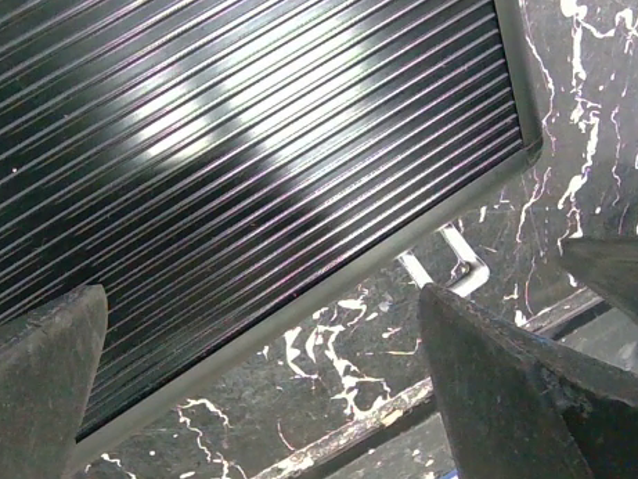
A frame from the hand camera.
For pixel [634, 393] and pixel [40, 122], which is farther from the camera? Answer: pixel [40, 122]
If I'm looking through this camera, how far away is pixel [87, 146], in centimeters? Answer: ~12.7 cm
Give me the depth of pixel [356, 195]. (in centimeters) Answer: ~16.8 cm
